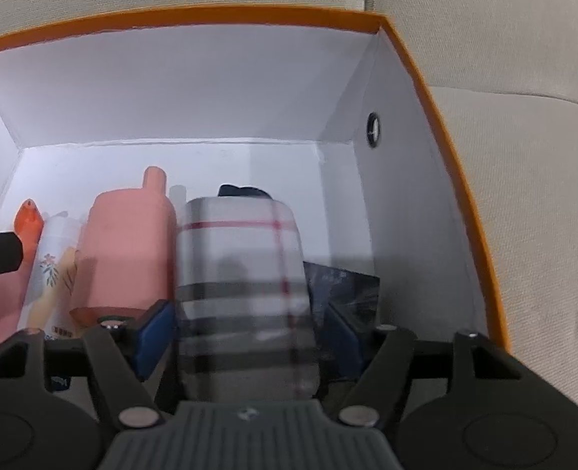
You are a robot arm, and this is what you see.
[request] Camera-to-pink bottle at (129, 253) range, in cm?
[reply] 16.8 centimeters
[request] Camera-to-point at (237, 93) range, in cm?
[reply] 23.7 centimeters
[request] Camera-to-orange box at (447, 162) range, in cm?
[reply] 14.0 centimeters
